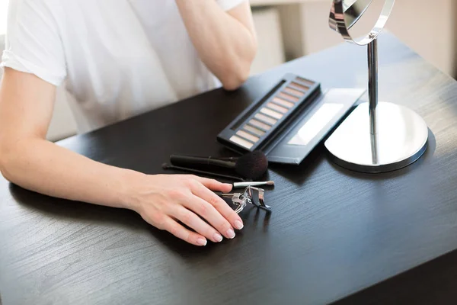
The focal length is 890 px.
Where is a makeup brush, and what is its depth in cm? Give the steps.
Pixel: (238, 164)
Edges: (170, 159), (267, 165)
Size in pixels = √((267 − 170)² + (165 − 159)²) = 97 px
True size ≈ 13.8 cm
Distance from the camera = focal length × true size / size in pixels = 890 × 13.8 / 97 = 126.6 cm
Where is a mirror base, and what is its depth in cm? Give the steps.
Pixel: (381, 145)
Edges: (326, 148), (427, 130)
Size in pixels = √((427 − 326)² + (148 − 130)²) = 103 px
True size ≈ 14.6 cm
Distance from the camera = focal length × true size / size in pixels = 890 × 14.6 / 103 = 126.2 cm
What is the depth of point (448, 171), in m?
1.20
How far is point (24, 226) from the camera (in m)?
1.29
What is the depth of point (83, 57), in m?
1.53
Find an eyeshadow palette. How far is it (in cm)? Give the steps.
Pixel: (289, 120)
Edges: (223, 144), (363, 91)
Size in pixels = √((363 − 223)² + (144 − 91)²) = 150 px
True size ≈ 22.6 cm
Distance from the camera = focal length × true size / size in pixels = 890 × 22.6 / 150 = 134.1 cm
